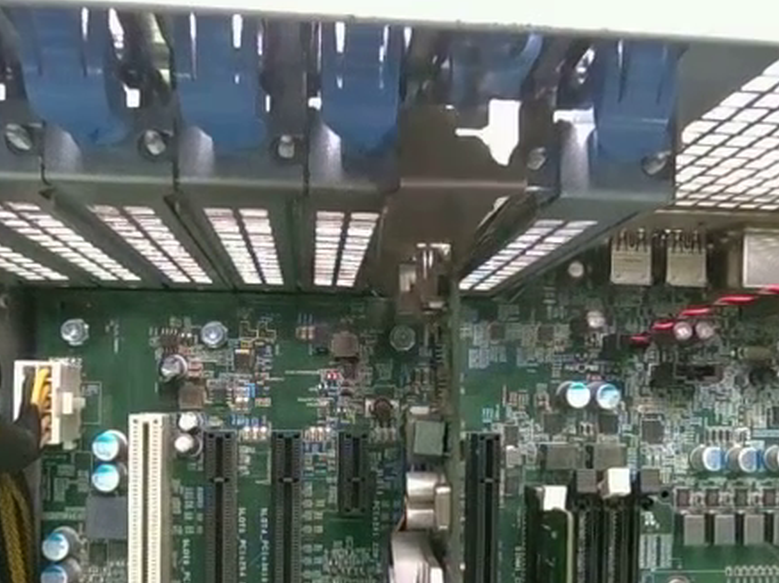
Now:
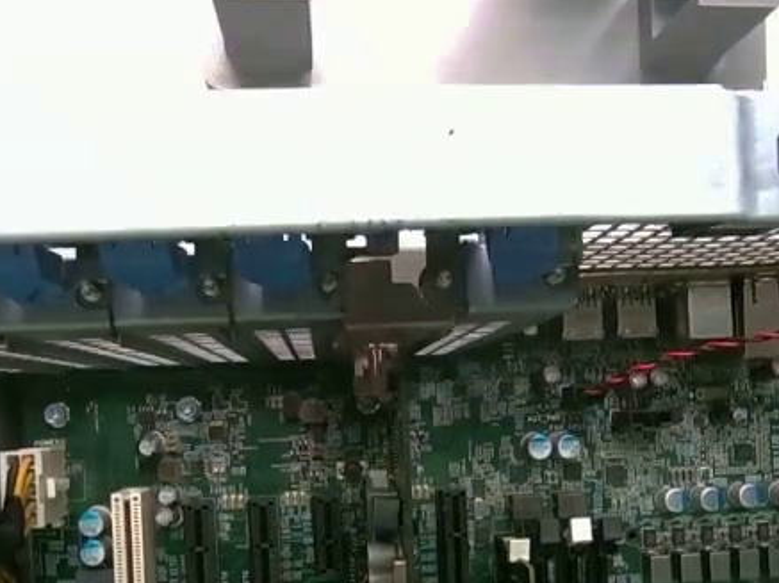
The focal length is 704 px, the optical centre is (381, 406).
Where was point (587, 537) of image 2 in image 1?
[624, 489]
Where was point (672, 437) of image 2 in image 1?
[712, 395]
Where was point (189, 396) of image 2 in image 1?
[216, 321]
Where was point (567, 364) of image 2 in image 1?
[609, 313]
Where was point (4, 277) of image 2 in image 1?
[65, 105]
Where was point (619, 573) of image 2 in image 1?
[650, 532]
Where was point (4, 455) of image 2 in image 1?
[20, 365]
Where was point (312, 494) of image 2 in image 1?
[339, 431]
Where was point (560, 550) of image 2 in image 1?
[594, 502]
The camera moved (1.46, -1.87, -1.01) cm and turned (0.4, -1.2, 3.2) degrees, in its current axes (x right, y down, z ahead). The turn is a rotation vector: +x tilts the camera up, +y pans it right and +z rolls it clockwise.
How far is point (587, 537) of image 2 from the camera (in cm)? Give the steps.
In image 1: (624, 489)
Lens distortion: small
With the camera's turn undone = (624, 489) rotated by (-0.4, 1.2, -3.2) degrees = (645, 480)
Parallax in x = 645 - 587 = 58 px
Pixels from centre = 645 - 381 = 264 px
Depth = (focal length × move right - pixels from centre × move ahead) / parallax = (704 × 1.46 - 264 × (-1.01)) / 58 = (1027.84 - (-266.64)) / 58 = 1294.48 / 58 = 22.3 cm
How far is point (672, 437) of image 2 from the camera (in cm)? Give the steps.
In image 1: (712, 395)
Lens distortion: small
With the camera's turn undone = (712, 395) rotated by (-0.4, 1.2, -3.2) degrees = (729, 381)
Parallax in x = 729 - 672 = 57 px
Pixels from centre = 729 - 381 = 348 px
Depth = (focal length × move right - pixels from centre × move ahead) / parallax = (704 × 1.46 - 348 × (-1.01)) / 57 = (1027.84 - (-351.48)) / 57 = 1379.32 / 57 = 24.2 cm
